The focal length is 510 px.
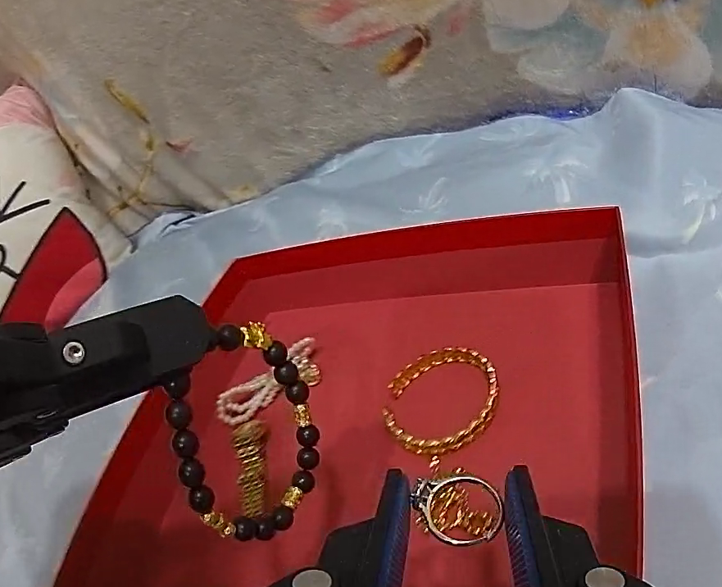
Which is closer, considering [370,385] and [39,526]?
[370,385]

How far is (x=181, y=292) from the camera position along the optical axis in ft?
1.361

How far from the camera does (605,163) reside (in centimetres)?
29.4

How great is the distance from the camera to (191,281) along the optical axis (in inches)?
16.57

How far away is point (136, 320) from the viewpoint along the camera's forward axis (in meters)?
0.118

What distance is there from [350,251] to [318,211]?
113 millimetres

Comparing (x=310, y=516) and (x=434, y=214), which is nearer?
(x=310, y=516)

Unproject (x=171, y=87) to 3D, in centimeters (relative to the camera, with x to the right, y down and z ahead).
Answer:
(-19.0, -20.1, 44.3)

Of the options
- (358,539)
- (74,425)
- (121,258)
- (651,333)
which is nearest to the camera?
(358,539)

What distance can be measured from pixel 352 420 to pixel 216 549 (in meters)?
0.096

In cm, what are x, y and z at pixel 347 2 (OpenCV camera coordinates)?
(-2.0, -22.4, 34.6)

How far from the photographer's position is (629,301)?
17.9cm

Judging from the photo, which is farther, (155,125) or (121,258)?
(121,258)

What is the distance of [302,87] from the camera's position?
42.2 centimetres

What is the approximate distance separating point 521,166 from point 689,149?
11.5 cm

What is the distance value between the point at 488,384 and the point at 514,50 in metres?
0.262

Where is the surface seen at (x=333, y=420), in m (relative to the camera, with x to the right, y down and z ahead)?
(-0.015, 0.064, 0.254)

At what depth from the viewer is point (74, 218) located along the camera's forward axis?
50.8 cm

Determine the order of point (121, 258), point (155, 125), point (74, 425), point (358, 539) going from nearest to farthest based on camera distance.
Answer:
point (358, 539)
point (74, 425)
point (155, 125)
point (121, 258)

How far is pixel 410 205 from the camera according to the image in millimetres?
350

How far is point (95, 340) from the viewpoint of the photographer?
0.339 feet

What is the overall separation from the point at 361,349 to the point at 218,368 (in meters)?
0.094

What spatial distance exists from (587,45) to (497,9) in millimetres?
71
